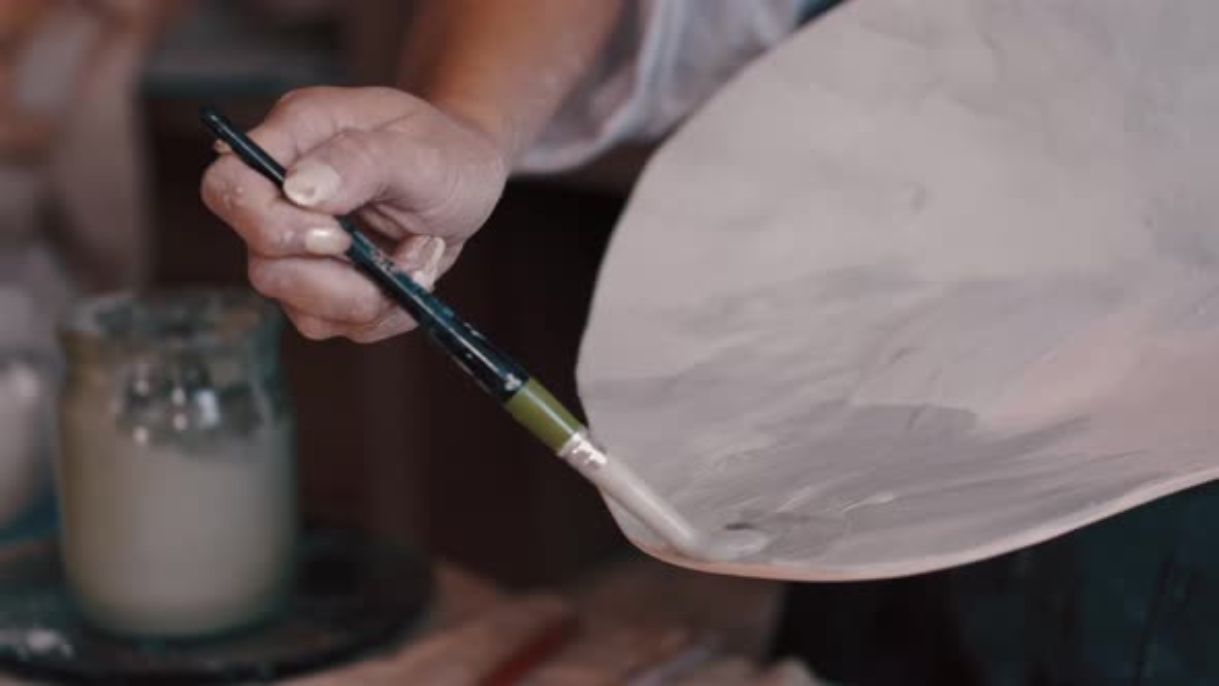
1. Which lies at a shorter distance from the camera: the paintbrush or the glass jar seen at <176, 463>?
the paintbrush
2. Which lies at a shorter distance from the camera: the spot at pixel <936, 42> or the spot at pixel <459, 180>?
the spot at pixel <459, 180>
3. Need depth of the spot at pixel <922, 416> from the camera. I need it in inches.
27.3 inches
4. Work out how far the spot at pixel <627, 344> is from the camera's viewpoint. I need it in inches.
29.5 inches
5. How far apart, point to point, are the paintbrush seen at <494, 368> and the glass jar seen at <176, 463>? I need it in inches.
8.1 inches
